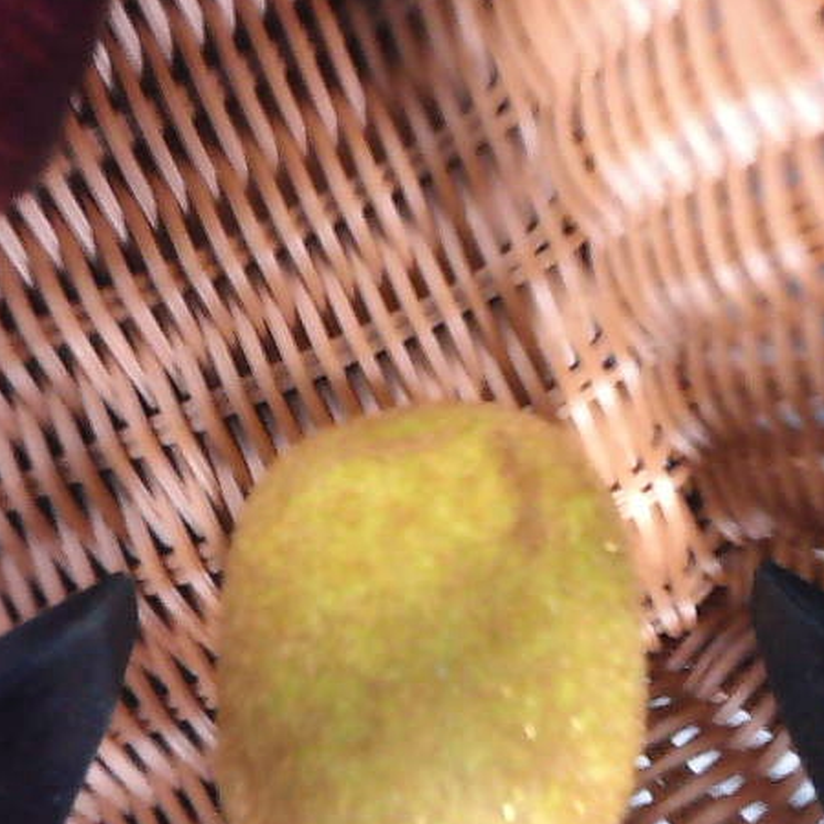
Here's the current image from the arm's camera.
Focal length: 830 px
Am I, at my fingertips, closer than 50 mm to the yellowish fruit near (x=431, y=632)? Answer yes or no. yes
